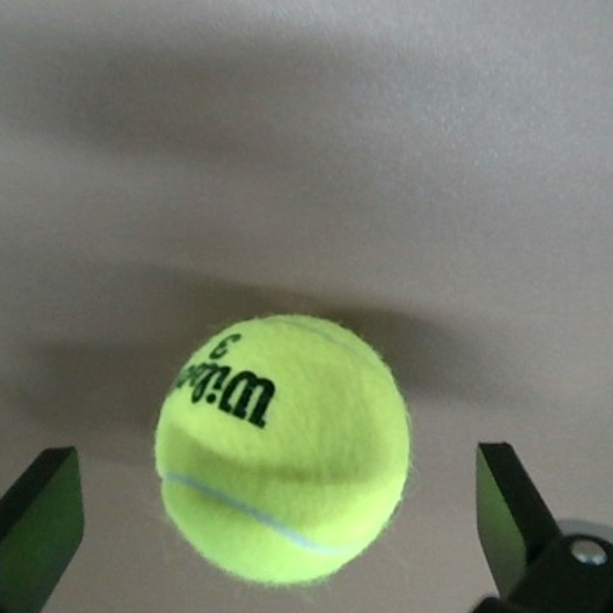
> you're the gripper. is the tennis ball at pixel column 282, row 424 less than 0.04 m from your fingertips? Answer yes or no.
Yes.
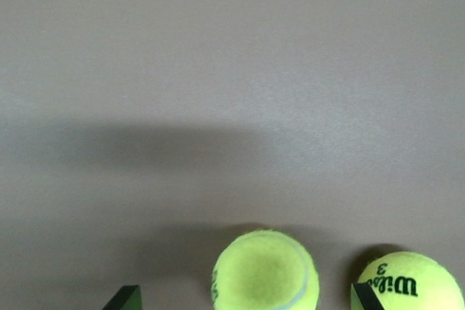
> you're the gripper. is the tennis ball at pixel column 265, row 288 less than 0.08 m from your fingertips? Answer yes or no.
Yes.
